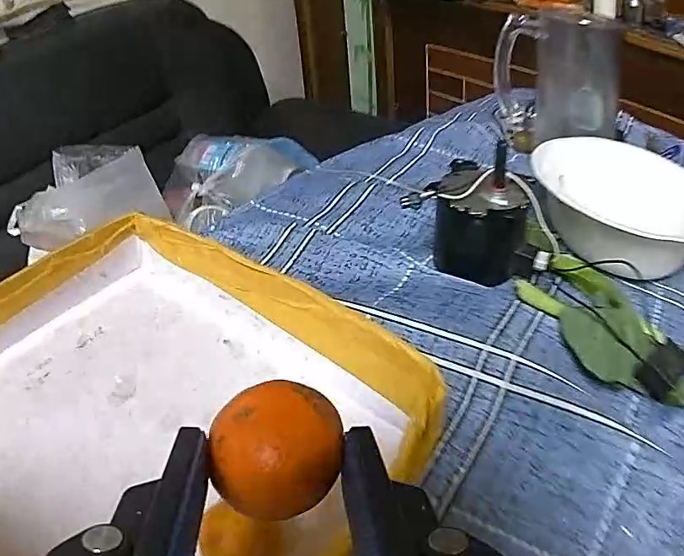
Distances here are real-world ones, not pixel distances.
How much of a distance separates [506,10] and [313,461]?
0.918 metres

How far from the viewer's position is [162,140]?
0.993 m

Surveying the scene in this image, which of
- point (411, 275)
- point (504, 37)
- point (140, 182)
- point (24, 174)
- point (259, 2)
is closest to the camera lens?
point (411, 275)

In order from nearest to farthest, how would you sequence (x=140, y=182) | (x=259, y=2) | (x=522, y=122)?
(x=522, y=122)
(x=140, y=182)
(x=259, y=2)

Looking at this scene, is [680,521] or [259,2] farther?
[259,2]

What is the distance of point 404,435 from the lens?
0.223 metres

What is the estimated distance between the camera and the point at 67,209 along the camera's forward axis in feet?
1.793

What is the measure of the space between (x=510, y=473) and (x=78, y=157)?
0.707 metres

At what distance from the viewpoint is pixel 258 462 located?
0.104 metres

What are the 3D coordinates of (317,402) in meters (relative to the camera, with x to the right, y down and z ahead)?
(-0.005, 0.029, 0.118)

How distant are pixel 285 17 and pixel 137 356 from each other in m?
1.413

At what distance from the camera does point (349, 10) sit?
4.113ft

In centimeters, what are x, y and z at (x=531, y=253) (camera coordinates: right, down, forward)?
(12.0, -1.7, 31.1)

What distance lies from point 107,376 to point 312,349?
11.1cm

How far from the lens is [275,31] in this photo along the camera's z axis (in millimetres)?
1403

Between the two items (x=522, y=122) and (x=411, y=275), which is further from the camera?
(x=522, y=122)

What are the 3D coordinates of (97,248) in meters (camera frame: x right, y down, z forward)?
(-0.150, -0.020, 0.295)

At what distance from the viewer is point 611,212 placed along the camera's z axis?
0.362 m

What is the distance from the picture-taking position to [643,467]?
0.204m

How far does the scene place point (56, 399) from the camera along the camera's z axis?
0.777 feet

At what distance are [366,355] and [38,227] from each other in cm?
48.7

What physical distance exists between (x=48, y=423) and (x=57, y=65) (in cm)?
86.0

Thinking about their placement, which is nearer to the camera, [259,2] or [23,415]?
[23,415]
